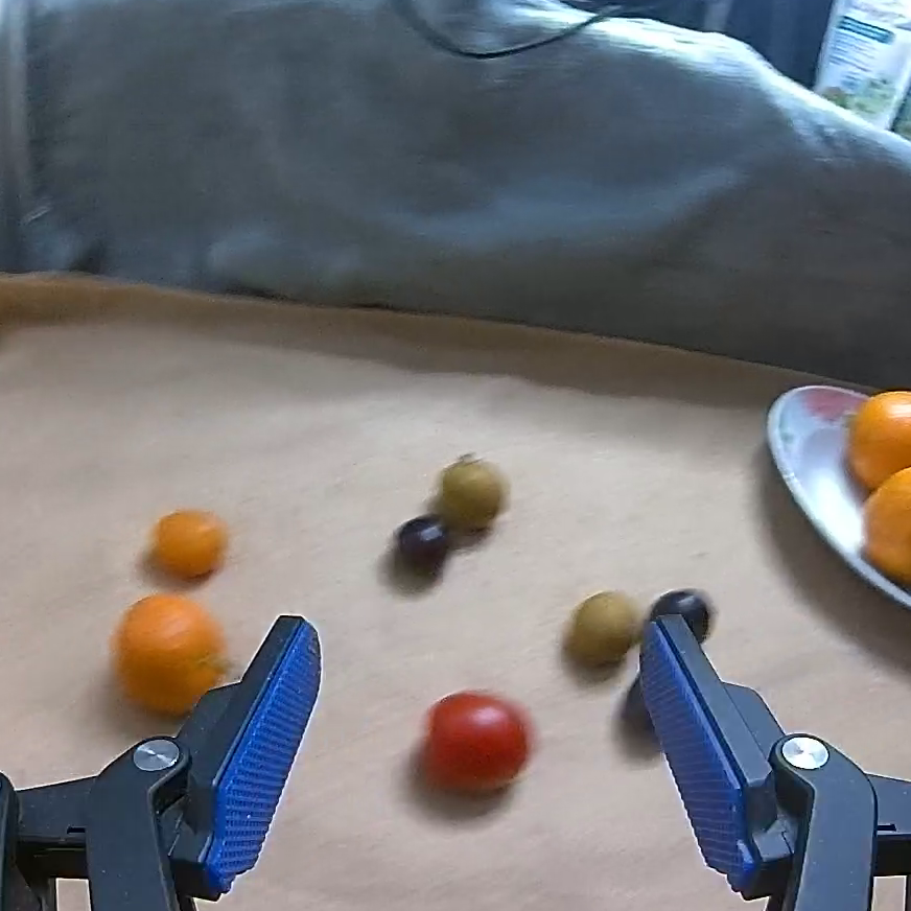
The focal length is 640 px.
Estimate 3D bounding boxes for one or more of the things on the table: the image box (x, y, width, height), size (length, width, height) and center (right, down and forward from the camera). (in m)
1. red tomato: [422, 692, 108, 100], [0.030, 0.025, 0.023], [0.005, 0.087, 0.178] m

